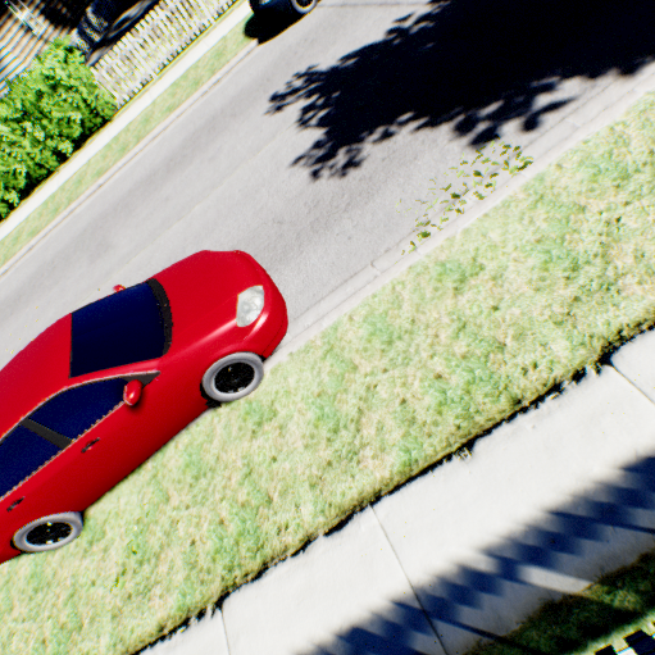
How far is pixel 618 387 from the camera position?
3238mm

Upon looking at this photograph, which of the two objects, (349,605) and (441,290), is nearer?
(349,605)

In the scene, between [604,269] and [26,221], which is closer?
[604,269]

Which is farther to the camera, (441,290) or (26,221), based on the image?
(26,221)

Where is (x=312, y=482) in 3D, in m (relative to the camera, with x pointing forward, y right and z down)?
(3.97, -0.16, 1.51)

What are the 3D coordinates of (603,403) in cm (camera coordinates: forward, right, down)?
(323, 209, 58)

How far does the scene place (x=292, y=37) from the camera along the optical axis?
31.4 ft

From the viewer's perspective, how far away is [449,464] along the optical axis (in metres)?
3.50

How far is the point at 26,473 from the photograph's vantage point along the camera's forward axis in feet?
13.9

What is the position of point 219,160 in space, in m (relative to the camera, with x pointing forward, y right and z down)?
(8.33, -2.22, -3.40)

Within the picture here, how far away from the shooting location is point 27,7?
18.0 metres

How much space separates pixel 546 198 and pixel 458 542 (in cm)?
340

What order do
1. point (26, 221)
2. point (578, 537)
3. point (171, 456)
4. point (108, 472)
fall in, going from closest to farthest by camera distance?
point (578, 537), point (108, 472), point (171, 456), point (26, 221)

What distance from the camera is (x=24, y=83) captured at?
1186cm

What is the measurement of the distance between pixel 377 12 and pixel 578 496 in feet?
29.7

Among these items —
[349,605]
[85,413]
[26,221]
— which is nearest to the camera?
[349,605]

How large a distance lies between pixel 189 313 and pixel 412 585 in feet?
10.9

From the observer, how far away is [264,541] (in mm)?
3890

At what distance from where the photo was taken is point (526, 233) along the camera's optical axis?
422cm

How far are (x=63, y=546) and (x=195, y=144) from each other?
27.0 feet

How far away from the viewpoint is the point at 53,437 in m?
4.17

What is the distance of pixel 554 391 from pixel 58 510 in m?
5.36

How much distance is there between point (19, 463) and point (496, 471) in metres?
4.71
